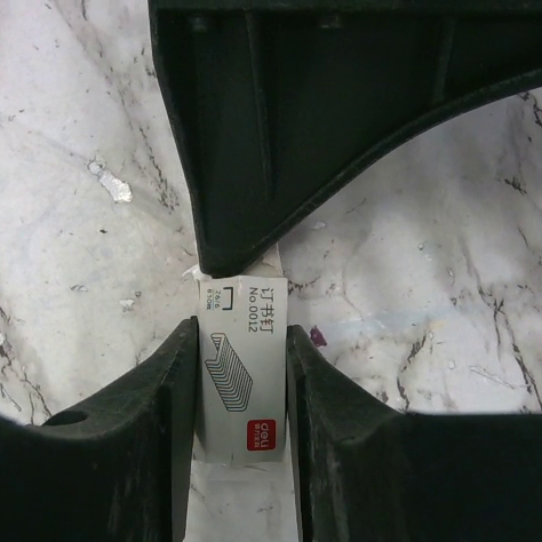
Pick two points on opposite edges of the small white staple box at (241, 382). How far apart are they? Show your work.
True size ≈ 5.5 cm
Endpoints: (240, 465), (243, 276)
Size in the image = √((243 − 240)² + (465 − 276)²) = 189 px
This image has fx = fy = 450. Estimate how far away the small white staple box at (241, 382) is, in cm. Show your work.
Distance from the camera = focal length × true size ÷ size in the image = 450 × 5.5 ÷ 189 = 13.1 cm
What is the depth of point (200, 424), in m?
0.131
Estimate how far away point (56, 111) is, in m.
0.159
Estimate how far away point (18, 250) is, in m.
0.159
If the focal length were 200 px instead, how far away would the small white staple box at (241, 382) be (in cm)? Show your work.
Distance from the camera = focal length × true size ÷ size in the image = 200 × 5.5 ÷ 189 = 5.8 cm
